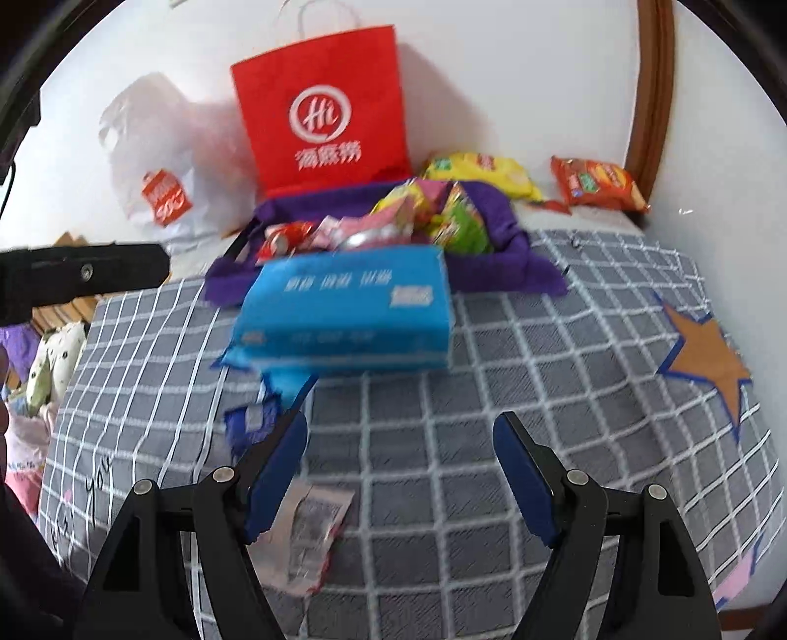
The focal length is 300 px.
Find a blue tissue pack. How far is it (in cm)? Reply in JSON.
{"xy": [375, 309], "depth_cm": 19.1}
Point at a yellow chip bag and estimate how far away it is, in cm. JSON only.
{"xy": [504, 174], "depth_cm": 39.7}
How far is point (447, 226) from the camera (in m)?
0.266
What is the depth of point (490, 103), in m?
0.380
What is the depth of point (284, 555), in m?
0.137
